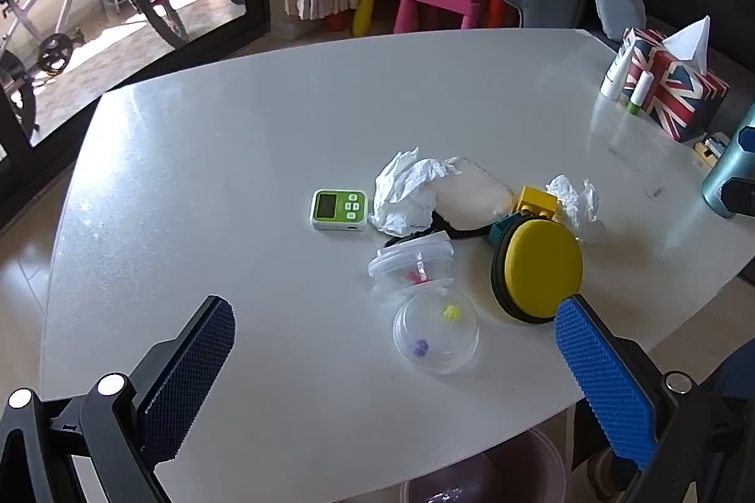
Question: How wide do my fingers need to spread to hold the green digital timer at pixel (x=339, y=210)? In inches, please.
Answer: About 1.9 inches, judging by the image.

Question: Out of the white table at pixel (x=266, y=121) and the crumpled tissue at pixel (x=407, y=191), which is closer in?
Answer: The closer one is the crumpled tissue.

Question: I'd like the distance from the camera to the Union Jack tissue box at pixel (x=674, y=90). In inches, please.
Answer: Close to 16.8 inches.

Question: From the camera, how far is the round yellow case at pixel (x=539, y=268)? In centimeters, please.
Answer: 25.3 centimeters, roughly.

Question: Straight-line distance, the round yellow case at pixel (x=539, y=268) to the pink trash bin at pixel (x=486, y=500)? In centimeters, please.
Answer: Estimated: 50.3 centimeters.

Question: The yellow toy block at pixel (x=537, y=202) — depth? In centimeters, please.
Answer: It's about 30.8 centimeters away.

